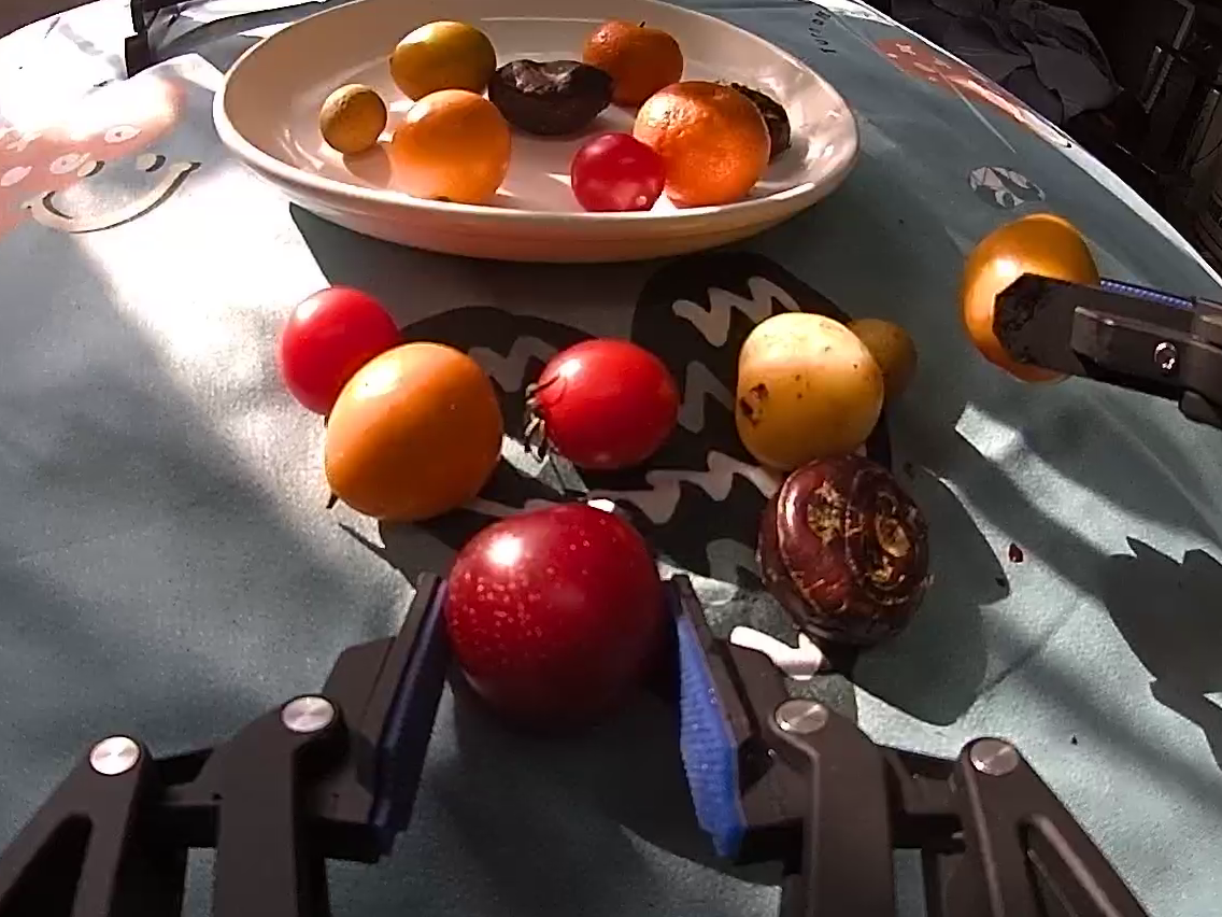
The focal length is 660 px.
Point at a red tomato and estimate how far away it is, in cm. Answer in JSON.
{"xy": [334, 329], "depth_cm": 14.6}
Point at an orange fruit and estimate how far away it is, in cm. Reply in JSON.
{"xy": [710, 135], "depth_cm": 18.9}
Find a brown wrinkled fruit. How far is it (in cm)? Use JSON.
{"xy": [841, 553], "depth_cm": 12.1}
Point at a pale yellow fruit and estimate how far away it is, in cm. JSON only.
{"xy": [811, 393], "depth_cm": 13.7}
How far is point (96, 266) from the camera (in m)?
0.185
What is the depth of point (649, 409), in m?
0.144
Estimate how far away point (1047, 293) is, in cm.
10.4
